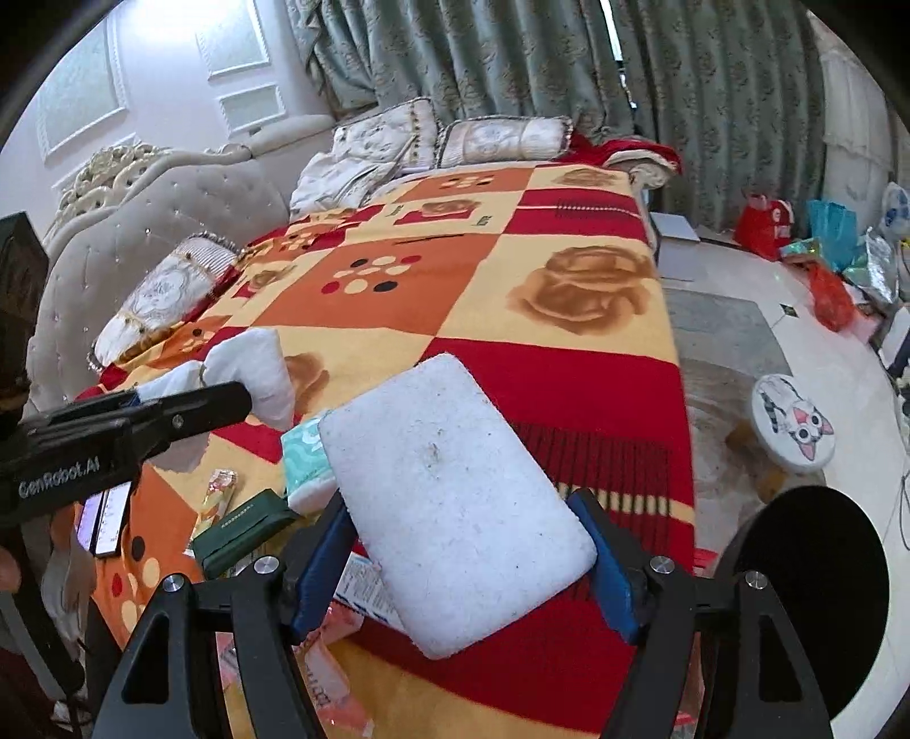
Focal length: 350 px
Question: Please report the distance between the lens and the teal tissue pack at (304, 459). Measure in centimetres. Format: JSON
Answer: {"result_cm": 23.0}

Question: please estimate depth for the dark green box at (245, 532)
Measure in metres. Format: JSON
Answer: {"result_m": 0.197}

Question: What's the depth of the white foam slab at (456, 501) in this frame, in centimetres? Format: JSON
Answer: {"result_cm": 9.4}

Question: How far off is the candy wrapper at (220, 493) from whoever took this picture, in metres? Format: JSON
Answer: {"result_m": 0.245}

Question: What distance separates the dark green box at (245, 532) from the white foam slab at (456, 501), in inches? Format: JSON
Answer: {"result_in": 7.4}

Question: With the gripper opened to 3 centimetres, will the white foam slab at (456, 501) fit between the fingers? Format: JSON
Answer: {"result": false}

